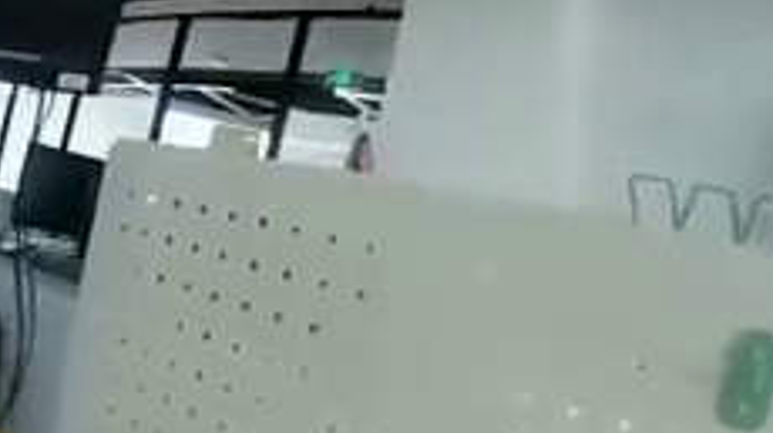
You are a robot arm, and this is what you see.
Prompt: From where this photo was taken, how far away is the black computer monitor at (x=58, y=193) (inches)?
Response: 105.8 inches

